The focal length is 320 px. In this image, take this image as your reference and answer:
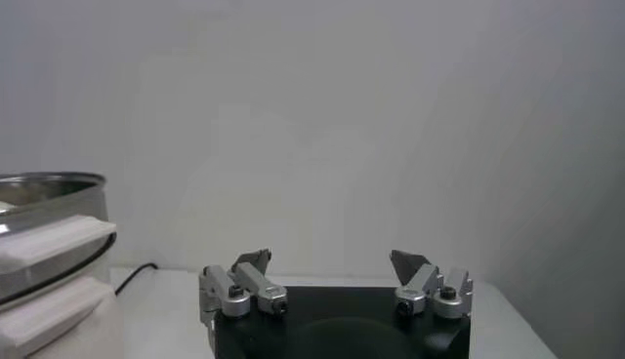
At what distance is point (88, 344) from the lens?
32.3cm

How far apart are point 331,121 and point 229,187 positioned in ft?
0.72

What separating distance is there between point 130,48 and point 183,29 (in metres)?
0.10

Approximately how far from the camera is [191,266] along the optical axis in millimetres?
624

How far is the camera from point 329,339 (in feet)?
0.42

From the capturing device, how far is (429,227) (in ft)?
1.80

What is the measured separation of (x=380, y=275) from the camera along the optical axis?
57.7cm

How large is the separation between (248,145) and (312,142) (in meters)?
0.12

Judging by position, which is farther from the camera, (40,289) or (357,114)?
(357,114)

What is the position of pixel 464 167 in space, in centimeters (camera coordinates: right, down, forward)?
(24.2, -2.2, 52.1)

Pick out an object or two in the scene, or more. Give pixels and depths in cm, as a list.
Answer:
- steamer (44,244): 24.4 cm

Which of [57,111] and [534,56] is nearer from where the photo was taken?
[534,56]

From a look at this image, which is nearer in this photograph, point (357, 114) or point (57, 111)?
point (357, 114)

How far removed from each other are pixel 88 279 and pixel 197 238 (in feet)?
1.01

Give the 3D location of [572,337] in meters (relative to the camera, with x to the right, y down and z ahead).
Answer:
(0.449, 0.273, 0.556)

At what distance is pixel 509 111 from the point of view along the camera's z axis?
1.625ft

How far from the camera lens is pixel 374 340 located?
127mm

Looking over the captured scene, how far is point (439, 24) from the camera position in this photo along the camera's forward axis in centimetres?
48.6
